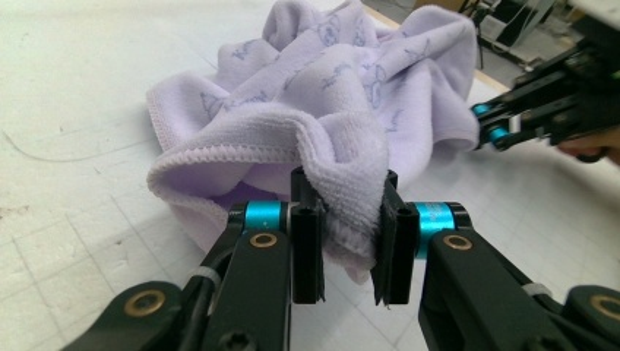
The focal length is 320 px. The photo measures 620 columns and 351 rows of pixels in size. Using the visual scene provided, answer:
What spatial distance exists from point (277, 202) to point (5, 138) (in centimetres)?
17.4

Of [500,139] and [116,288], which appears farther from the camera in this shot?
[500,139]

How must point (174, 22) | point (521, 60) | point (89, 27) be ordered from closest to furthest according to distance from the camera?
point (89, 27)
point (174, 22)
point (521, 60)

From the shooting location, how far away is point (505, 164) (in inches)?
11.55

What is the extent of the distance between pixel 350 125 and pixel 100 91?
0.198 meters

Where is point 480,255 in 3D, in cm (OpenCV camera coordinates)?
(3.4, 1.6, 6.4)

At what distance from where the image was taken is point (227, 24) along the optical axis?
13.11 inches

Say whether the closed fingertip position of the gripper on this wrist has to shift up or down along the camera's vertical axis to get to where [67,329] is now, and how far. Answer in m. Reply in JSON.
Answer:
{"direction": "down", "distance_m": 0.050}

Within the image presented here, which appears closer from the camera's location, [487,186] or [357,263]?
[357,263]

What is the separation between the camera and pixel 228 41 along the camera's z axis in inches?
12.08

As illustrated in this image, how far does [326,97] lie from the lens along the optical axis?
0.114 meters

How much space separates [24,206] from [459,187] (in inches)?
10.60

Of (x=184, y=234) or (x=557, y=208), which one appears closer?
(x=184, y=234)

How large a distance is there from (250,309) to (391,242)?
0.038 m

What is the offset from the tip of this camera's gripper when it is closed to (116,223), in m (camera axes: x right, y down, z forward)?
(-0.102, 0.015, 0.037)

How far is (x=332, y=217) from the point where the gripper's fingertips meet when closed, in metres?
0.029

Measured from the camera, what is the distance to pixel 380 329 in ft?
0.498

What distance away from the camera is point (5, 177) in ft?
0.495

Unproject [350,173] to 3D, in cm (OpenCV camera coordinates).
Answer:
(1.0, -0.1, 8.2)

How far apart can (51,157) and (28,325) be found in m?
0.088

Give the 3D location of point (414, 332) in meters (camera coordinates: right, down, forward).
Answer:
(0.051, 0.078, 0.156)

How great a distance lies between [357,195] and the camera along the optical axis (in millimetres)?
82

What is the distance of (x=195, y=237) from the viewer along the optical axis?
142 mm

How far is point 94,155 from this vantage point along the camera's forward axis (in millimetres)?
174

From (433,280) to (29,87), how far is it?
25.0 centimetres

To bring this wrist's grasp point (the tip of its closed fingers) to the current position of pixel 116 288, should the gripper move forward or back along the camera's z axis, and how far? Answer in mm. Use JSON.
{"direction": "forward", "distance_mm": 18}

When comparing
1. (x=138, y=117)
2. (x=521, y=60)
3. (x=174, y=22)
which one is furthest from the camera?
(x=521, y=60)
